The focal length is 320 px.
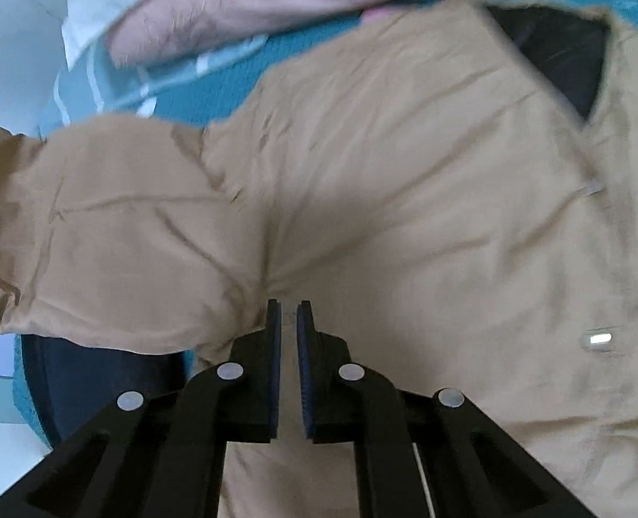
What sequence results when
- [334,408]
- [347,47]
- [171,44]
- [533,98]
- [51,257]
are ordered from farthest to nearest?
[171,44], [347,47], [533,98], [51,257], [334,408]

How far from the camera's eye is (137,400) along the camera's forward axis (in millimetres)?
63

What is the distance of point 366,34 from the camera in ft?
0.675

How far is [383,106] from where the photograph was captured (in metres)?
0.178

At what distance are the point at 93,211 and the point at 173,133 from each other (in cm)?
7.8

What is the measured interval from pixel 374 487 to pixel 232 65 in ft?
1.181

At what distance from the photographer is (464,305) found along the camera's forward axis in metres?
0.142

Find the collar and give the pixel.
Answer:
[560,48]

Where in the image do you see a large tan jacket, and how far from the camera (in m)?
[414,183], 0.162 m

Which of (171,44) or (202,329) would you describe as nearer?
(202,329)

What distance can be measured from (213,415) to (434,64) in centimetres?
22.2

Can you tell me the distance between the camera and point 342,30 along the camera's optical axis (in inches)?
9.41

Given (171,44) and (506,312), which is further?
(171,44)

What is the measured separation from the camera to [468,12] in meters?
0.169

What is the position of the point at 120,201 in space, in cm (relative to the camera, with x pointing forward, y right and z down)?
(15.2, -11.0, -3.0)

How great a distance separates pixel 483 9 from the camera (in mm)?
164

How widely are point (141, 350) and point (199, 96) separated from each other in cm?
27.8

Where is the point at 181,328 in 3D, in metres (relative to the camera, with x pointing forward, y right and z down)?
(0.144, -0.066, 0.035)

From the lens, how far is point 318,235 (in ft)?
0.564
